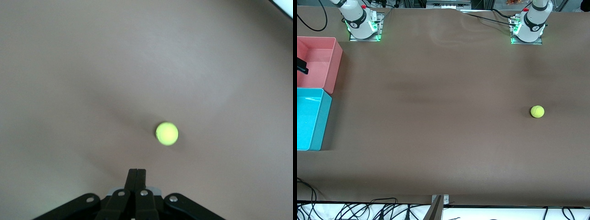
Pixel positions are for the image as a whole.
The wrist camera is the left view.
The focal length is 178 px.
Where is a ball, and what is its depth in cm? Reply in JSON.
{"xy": [166, 133], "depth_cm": 47.8}
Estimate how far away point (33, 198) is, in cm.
55.9
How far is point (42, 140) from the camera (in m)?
0.52
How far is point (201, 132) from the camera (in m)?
0.50
